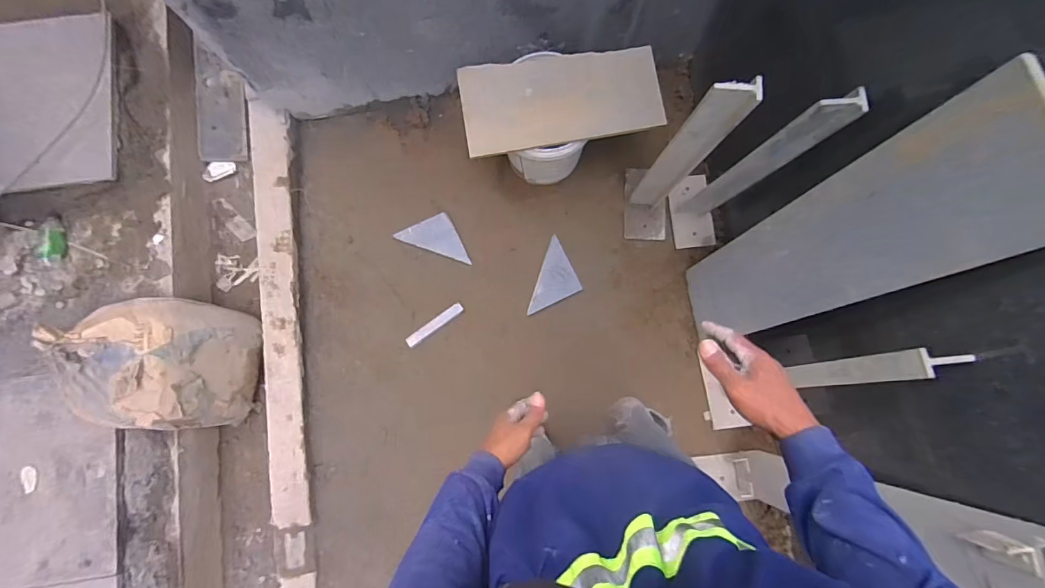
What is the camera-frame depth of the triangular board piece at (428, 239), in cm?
149.4
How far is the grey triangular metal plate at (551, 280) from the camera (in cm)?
147.4
